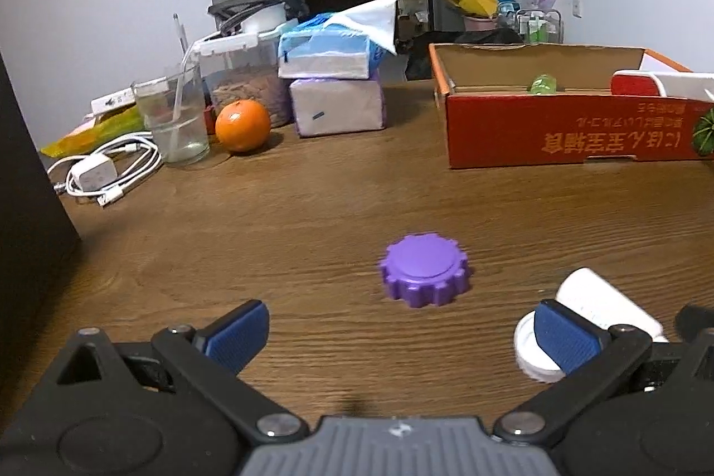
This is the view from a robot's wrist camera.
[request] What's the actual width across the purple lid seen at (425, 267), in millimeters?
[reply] Roughly 53 mm.
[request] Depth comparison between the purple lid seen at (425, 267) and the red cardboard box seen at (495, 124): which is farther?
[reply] The red cardboard box sits farther back.
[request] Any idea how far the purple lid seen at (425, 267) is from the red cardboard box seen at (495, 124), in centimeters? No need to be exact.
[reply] My estimate is 16 cm.
